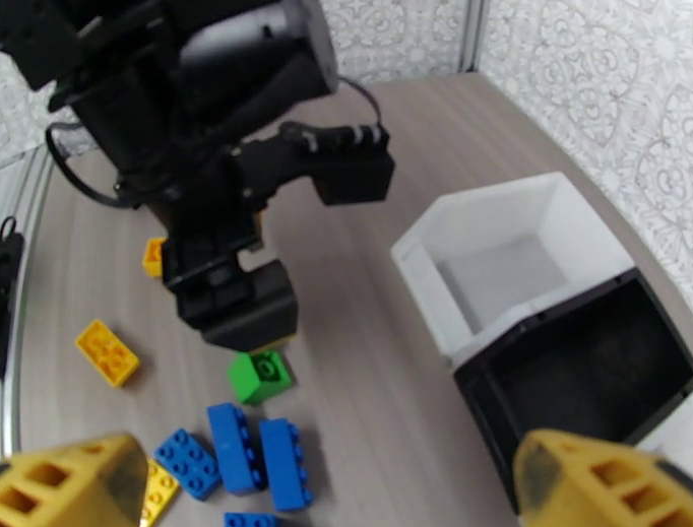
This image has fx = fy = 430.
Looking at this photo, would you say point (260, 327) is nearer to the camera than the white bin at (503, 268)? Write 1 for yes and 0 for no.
1
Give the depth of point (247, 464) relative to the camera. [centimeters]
25.3 cm
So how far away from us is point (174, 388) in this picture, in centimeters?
31.3 cm
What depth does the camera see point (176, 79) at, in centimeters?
14.6 cm
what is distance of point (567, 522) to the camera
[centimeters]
6.6 cm
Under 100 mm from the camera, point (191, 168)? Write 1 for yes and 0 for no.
0
